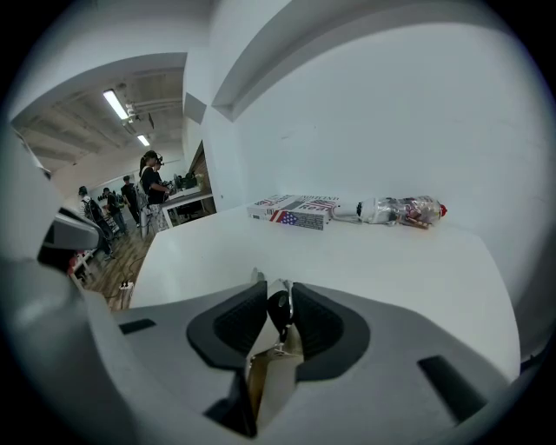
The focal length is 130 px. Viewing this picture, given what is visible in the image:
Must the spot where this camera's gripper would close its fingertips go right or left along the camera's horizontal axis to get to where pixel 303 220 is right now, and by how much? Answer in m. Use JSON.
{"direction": "right", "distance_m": 0.067}

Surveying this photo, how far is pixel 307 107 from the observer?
402mm

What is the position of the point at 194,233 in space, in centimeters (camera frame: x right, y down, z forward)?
(-26.4, 4.3, 36.3)

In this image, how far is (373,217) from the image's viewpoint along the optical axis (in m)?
0.274

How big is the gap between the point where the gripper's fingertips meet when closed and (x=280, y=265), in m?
0.099

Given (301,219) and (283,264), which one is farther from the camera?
(301,219)

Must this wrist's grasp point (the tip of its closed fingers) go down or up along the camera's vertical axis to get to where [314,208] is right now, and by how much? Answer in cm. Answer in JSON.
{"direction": "up", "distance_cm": 8.3}

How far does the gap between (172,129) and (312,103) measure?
5.852 m

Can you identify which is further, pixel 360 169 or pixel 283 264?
pixel 360 169

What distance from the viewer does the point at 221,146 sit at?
0.891 metres

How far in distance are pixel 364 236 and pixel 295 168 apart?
1.403 feet

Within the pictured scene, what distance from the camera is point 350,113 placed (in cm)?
30.5

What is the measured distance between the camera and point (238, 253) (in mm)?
246

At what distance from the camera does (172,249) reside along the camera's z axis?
0.905 ft

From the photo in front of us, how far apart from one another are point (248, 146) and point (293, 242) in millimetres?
810

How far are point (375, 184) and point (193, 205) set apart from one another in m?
3.170

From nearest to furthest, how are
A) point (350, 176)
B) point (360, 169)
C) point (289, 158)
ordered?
point (360, 169)
point (350, 176)
point (289, 158)

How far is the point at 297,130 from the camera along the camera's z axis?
1.573 feet

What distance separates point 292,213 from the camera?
33.1cm

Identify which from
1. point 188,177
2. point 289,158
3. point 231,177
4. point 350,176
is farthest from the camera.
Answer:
point 188,177

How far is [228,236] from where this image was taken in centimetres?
31.7

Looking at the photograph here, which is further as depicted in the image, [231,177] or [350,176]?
[231,177]

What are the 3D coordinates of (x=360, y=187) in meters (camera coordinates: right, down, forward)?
(0.261, -0.103, 0.371)

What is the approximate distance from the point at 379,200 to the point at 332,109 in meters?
0.333

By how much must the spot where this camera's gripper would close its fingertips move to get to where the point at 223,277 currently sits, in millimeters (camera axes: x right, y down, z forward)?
(-80, 38, 80)

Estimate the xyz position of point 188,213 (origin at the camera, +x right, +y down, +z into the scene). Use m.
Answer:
(-1.995, -0.137, 2.552)

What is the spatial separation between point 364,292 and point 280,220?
264 millimetres
